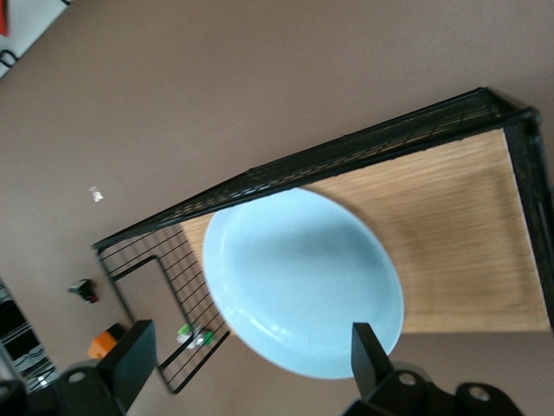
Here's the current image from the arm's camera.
<question>Compute the depth of the pale blue plate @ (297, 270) in camera coordinates.</question>
<answer>28.8 centimeters</answer>
<question>Say how the jaws should travel, in their own frame, to arrive at the wooden board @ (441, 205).</question>
<answer>Right: 11.6 centimeters; up: 5.6 centimeters; forward: 5.7 centimeters</answer>
<question>lateral offset of the pale blue plate from the end effector's fingertips.</question>
<answer>Right: 2.8 centimeters</answer>
